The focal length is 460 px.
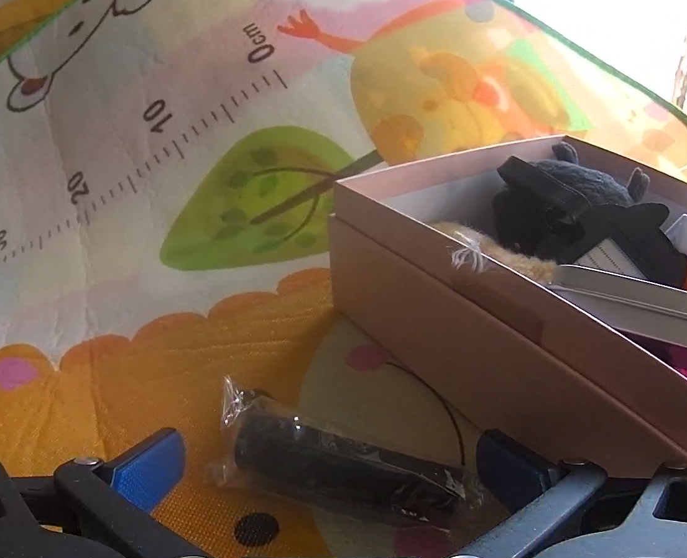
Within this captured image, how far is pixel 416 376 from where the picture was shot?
0.638 ft

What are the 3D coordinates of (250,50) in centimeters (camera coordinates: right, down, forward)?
(-7.7, -19.6, 35.7)

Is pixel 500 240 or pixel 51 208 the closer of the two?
pixel 500 240

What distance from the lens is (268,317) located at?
234 millimetres

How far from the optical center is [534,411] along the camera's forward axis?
138mm

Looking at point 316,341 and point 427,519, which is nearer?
point 427,519

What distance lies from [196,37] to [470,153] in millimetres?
278

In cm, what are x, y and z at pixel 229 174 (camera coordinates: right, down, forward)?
(-8.9, -8.3, 35.5)

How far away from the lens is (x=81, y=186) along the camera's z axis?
0.370 m

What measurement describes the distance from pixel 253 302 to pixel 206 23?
0.943 ft

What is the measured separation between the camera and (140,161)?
36.4 centimetres

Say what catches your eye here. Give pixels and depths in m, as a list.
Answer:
- metal tin (682, 307): 0.115 m
- black plush toy (564, 189): 0.204 m
- pink cardboard box (532, 307): 0.129 m
- play mat (91, 208): 0.361 m

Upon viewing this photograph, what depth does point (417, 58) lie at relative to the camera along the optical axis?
36.0 cm

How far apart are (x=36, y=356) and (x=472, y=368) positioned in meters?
0.213

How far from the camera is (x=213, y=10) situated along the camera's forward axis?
14.59 inches

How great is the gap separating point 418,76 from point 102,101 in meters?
0.287

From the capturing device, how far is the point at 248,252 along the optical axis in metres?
0.313

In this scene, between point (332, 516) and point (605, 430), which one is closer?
point (605, 430)
